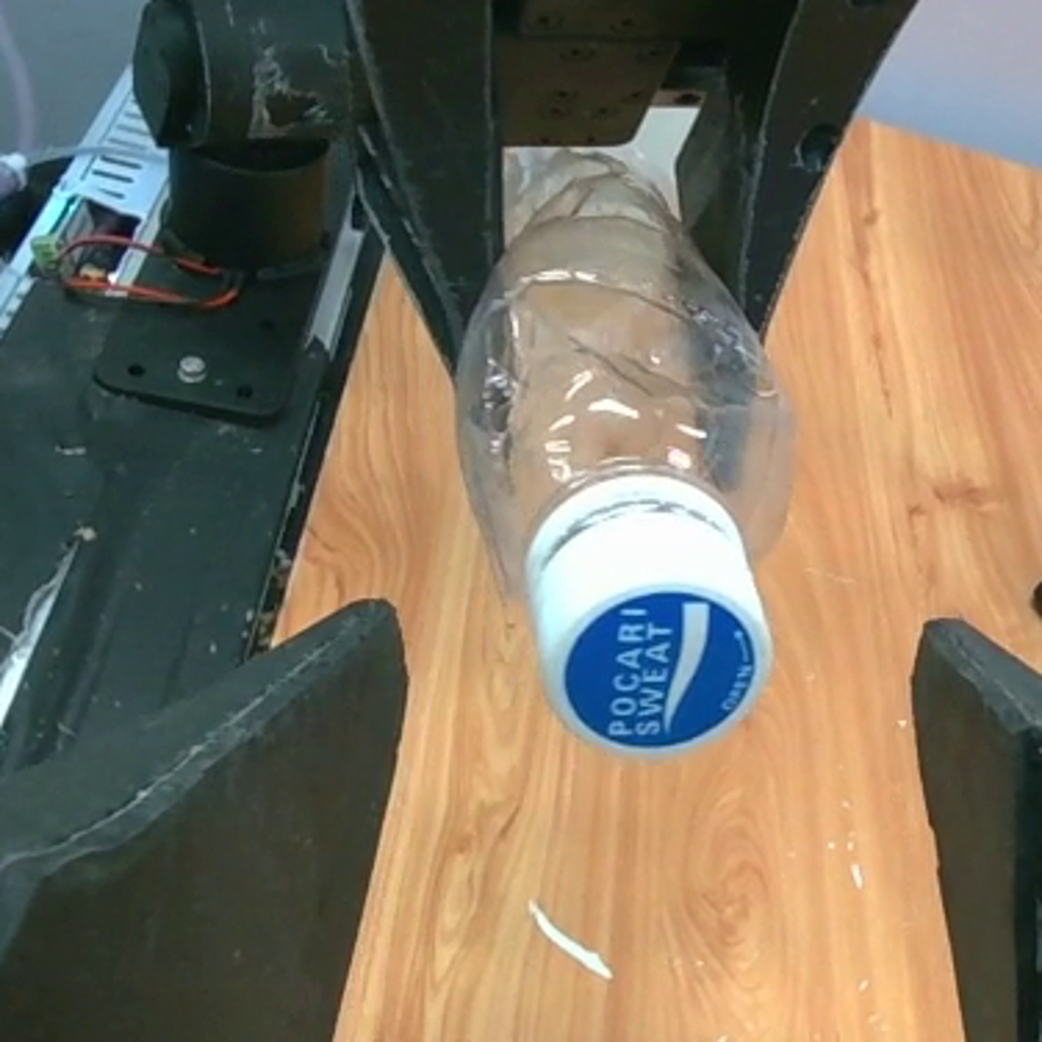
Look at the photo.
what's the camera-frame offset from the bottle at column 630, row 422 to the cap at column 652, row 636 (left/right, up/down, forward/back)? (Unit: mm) right: 5, down: 28, back: 32
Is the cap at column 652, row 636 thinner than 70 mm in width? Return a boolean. True
